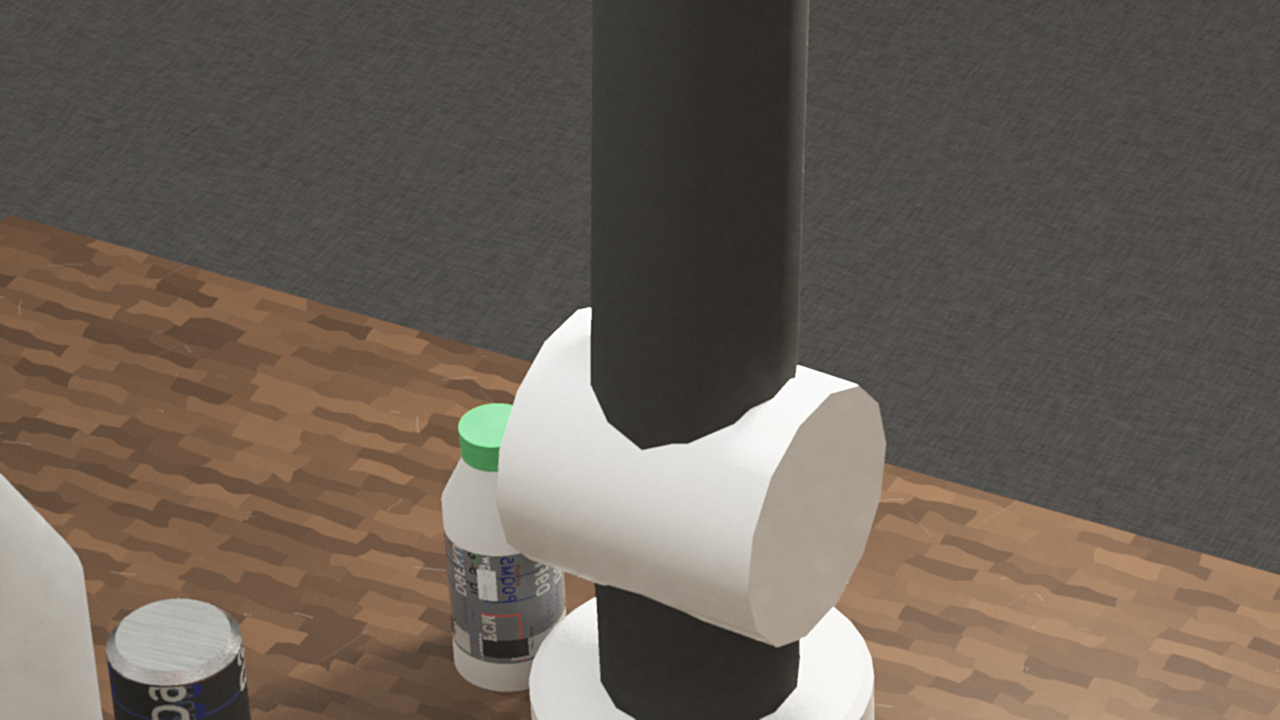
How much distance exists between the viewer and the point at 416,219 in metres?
3.959

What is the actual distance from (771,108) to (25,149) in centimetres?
215.0

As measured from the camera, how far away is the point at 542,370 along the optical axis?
2.078m

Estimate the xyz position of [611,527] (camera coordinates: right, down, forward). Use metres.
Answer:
(-0.011, 0.066, 2.060)

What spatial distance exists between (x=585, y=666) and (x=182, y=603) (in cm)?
19.7

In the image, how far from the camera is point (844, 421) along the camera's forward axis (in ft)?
6.783

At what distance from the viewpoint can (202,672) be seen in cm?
201.5

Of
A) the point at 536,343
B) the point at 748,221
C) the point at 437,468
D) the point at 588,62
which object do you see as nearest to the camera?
the point at 748,221

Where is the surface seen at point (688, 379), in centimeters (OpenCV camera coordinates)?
(1.9, 0.8, 202.6)

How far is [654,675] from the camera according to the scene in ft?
6.926

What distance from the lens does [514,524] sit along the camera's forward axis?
2091 mm

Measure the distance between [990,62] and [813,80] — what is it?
0.141m

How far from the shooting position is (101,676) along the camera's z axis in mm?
2226

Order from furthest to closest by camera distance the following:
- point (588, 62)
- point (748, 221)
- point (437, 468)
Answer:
point (588, 62) → point (437, 468) → point (748, 221)

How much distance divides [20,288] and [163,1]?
70.35 inches

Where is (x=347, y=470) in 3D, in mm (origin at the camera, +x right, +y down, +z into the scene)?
(-131, 50, 2338)

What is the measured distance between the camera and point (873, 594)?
2.250 meters

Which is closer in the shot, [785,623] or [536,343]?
[785,623]

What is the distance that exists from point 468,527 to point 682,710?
0.401ft

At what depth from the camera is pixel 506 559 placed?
2.165 m

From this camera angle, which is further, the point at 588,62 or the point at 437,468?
the point at 588,62
